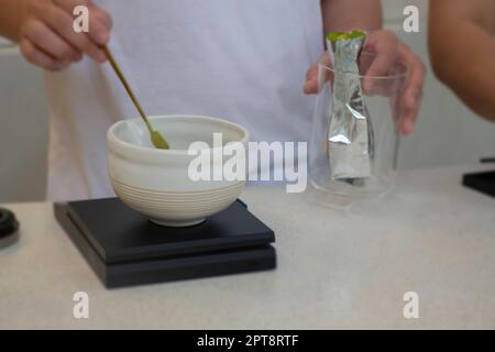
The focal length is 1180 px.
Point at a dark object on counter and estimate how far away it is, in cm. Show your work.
Pixel: (164, 246)
Edge pixels: (67, 233), (274, 251)
Span in pixels = √((274 − 67)² + (251 − 233)²) = 208 px
Physical span ≈ 17.4 cm
Depth = focal length × physical span ÷ span in pixels = 1180 × 17.4 ÷ 208 = 98.7 cm
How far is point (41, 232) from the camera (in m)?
1.069
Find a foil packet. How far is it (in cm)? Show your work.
Pixel: (349, 112)
Edge pixels: (344, 33), (353, 184)
Span in pixels = √((353 − 344)² + (184 − 33)²) = 151 px
Physical span ≈ 14.0 cm
Depth = focal length × physical span ÷ span in pixels = 1180 × 14.0 ÷ 151 = 109.4 cm
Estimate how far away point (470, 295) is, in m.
0.968
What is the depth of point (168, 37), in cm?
126.1
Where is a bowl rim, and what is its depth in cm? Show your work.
Pixel: (171, 152)
Edge pixels: (107, 138), (246, 130)
Span in pixels = √((246 − 107)² + (138 − 130)²) = 139 px
Physical span ≈ 11.8 cm
Depth = focal length × physical span ÷ span in pixels = 1180 × 11.8 ÷ 139 = 100.2 cm
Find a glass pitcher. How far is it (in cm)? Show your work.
Pixel: (378, 124)
Edge pixels: (343, 195), (373, 55)
Span in pixels = √((373 − 343)² + (195 − 55)²) = 143 px
Physical span ≈ 13.9 cm
Depth = focal length × physical span ÷ span in pixels = 1180 × 13.9 ÷ 143 = 114.7 cm
